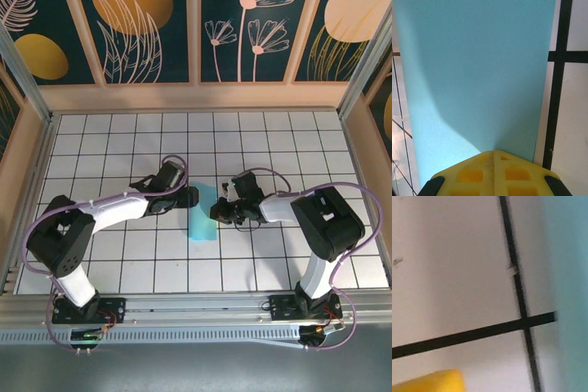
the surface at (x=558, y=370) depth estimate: 15 centimeters
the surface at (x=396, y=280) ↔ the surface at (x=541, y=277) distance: 5 centimeters
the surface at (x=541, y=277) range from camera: 15 centimeters
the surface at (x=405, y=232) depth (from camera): 14 centimeters
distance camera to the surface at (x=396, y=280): 14 centimeters
